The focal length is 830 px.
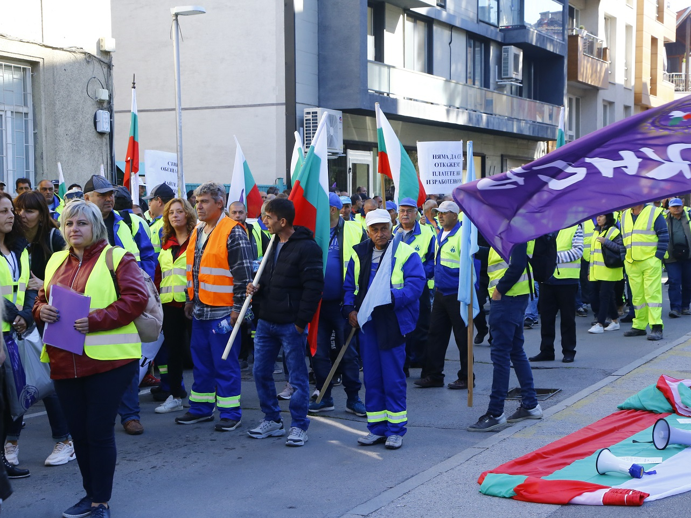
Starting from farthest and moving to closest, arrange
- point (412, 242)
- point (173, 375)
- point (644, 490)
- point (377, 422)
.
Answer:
point (412, 242)
point (173, 375)
point (377, 422)
point (644, 490)

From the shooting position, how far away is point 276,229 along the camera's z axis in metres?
6.85

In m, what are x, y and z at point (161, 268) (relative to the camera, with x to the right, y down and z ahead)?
(-1.81, 0.09, 8.22)

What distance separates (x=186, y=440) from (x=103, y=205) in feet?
7.26

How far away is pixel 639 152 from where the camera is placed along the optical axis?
5.50 meters

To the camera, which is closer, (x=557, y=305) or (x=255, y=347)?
(x=255, y=347)

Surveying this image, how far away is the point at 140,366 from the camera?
7.88 metres

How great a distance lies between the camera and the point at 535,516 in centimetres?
495

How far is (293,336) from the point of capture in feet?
22.2

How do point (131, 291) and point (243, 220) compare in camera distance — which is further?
point (243, 220)

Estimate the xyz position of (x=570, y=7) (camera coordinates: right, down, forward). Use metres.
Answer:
(10.07, -11.27, 37.16)

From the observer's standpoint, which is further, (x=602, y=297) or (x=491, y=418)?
(x=602, y=297)

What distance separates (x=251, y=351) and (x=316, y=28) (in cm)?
1387

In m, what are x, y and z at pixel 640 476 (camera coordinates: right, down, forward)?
(1.90, 1.41, 5.34)

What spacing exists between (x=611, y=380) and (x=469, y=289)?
2.11 meters

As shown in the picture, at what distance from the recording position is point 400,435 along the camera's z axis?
6654mm

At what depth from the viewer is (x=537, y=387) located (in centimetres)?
891

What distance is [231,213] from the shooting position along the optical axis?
991 cm

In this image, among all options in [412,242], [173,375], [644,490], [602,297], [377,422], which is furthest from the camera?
[602,297]

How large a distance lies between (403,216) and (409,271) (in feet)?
8.20

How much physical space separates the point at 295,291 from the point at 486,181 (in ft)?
6.15

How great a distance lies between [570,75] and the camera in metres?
34.9

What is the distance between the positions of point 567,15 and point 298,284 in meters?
30.9
